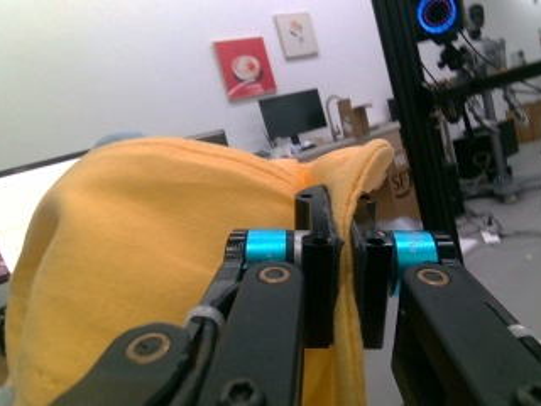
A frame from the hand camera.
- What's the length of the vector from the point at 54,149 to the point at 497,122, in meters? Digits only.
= 3.76
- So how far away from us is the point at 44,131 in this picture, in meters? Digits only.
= 2.62
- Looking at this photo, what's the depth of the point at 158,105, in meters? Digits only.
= 2.96
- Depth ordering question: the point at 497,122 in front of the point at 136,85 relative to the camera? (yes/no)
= No
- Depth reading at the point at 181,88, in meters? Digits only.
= 3.04
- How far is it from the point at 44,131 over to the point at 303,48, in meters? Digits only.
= 2.34
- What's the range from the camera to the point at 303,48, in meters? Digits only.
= 3.58
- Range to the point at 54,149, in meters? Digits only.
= 2.65
